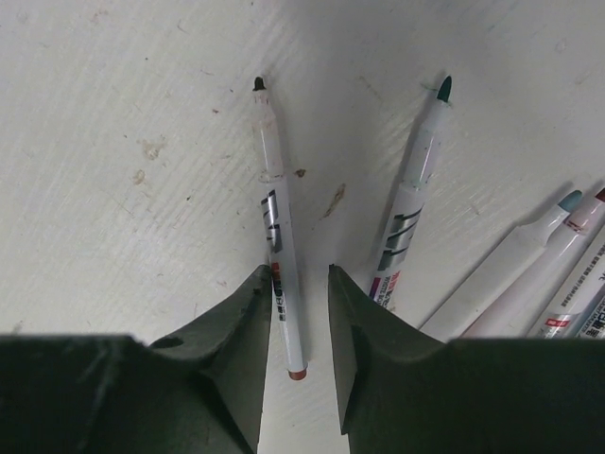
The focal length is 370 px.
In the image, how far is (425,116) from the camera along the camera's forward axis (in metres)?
0.119

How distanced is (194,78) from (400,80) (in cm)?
6.5

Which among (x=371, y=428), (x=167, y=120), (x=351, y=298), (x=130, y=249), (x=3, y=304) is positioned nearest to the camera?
(x=371, y=428)

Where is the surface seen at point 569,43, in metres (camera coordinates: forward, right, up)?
(0.105, 0.077, 0.054)

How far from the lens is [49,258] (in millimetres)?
158

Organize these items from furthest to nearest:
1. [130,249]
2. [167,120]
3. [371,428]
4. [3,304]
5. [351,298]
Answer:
[3,304]
[130,249]
[167,120]
[351,298]
[371,428]

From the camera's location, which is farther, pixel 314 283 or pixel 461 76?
pixel 314 283

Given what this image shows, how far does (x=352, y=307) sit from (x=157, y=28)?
10.1cm

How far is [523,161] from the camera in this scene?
0.123m

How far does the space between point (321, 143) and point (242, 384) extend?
81mm

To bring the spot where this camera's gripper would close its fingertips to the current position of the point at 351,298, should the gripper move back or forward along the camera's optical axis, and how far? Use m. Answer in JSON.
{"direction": "back", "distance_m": 0.044}

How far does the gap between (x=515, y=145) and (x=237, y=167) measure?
94mm

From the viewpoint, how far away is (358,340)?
7.7 centimetres

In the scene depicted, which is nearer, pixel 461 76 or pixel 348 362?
pixel 348 362

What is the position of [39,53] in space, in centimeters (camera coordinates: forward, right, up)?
(11.7, -8.5, 5.7)

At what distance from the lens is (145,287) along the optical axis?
0.533 feet

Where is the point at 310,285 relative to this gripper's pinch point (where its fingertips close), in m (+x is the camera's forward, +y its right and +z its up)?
(0.006, 0.004, -0.006)

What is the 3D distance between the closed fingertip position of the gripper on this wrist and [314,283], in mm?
9

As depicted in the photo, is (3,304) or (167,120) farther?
(3,304)

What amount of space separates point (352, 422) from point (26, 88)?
0.144 metres

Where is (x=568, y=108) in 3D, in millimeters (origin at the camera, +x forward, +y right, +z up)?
(114, 83, 38)

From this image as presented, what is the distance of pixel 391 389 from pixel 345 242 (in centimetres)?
9.5

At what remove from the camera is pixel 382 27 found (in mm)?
107

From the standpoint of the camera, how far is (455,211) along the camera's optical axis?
0.134 m

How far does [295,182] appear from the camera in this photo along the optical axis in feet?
0.435

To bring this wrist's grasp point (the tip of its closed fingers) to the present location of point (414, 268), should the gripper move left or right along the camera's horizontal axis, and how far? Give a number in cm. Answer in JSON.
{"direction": "right", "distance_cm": 4.6}

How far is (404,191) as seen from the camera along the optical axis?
4.98 inches
